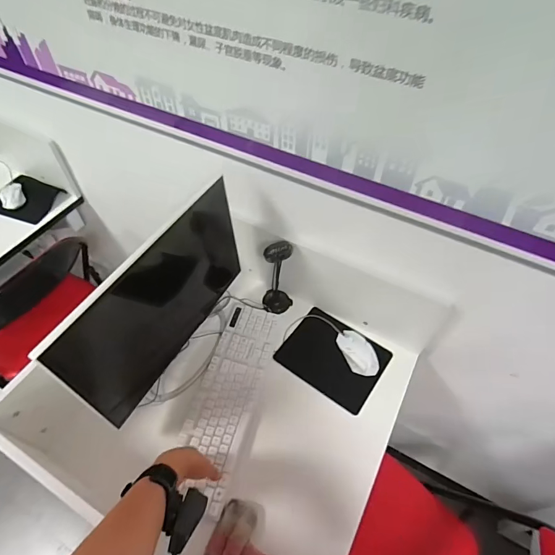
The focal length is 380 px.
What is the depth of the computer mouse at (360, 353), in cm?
86.7
